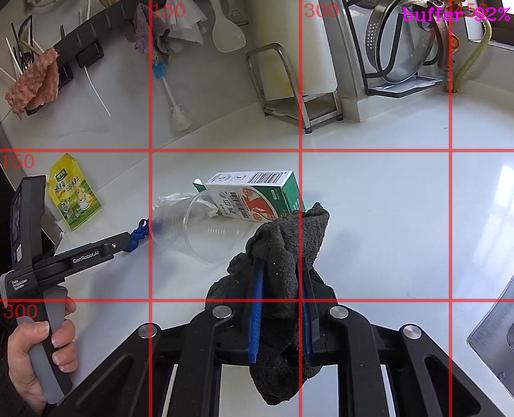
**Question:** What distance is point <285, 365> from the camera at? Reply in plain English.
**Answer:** Roughly 9 cm.

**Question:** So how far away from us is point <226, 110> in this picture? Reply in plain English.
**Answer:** 55 cm or so.

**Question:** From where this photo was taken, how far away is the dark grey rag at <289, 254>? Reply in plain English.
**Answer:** Looks like 11 cm.

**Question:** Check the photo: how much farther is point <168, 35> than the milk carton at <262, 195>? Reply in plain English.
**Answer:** Something like 14 cm.

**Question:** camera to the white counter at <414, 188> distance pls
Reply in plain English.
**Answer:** Roughly 21 cm.

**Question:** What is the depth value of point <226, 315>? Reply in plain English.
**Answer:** 7 cm from the camera.

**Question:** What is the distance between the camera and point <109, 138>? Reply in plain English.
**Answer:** Roughly 49 cm.

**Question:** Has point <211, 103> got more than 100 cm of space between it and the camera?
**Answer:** no

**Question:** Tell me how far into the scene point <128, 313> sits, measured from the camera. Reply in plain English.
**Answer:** The camera is 22 cm from point <128, 313>.

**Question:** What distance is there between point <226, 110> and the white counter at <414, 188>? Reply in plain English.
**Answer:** Close to 47 cm.

